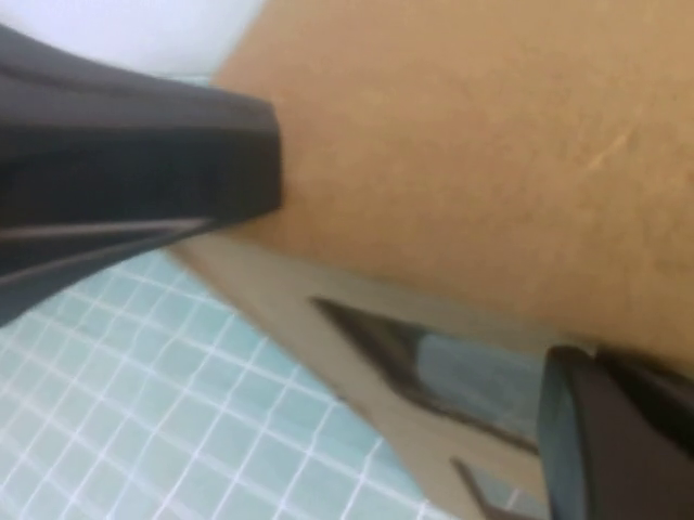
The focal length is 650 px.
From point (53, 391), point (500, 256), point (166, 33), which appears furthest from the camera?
point (166, 33)

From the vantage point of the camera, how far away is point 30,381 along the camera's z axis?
644mm

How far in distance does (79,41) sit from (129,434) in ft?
2.05

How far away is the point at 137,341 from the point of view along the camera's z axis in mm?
601

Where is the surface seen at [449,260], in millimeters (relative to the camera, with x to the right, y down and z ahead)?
(20, -1, 120)

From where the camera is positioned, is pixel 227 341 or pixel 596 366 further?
pixel 227 341

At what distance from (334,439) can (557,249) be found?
0.37 metres

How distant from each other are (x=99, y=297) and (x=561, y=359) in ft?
2.08

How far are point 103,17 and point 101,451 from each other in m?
0.56

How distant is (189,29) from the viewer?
0.77 meters

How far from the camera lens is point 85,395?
0.59 metres

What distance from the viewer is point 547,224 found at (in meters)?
0.11

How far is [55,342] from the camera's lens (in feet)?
2.17

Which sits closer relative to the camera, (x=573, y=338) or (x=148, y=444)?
(x=573, y=338)

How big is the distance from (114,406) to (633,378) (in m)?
0.54

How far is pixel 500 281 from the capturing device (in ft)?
0.38

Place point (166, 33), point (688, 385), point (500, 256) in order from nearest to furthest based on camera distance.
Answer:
point (688, 385) → point (500, 256) → point (166, 33)

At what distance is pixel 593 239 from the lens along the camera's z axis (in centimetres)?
10.9

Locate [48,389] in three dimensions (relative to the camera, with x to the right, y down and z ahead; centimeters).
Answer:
(-27.3, 11.5, 62.3)

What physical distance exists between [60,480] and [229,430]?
167mm

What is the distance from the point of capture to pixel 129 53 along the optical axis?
2.894 feet

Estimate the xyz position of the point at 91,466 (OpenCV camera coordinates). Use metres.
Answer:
(-0.201, 0.163, 0.539)

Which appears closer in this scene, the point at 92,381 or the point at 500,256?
the point at 500,256
